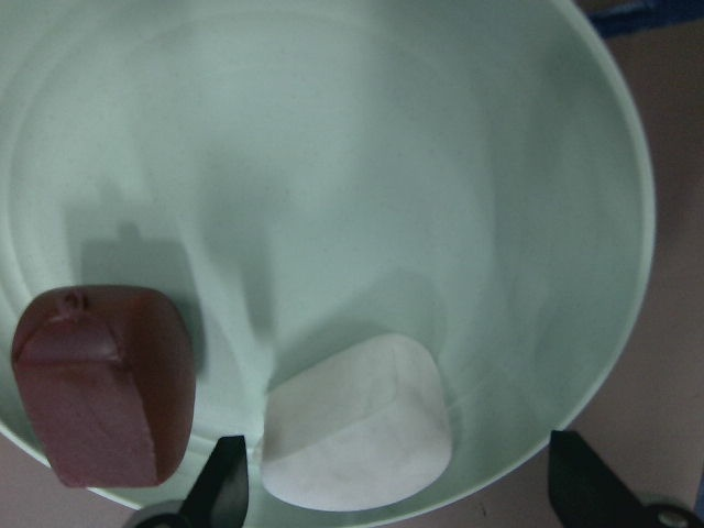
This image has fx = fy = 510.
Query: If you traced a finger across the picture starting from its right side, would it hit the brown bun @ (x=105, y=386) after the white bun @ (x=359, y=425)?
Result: yes
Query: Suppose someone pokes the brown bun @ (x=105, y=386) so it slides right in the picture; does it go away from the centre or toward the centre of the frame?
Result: toward the centre
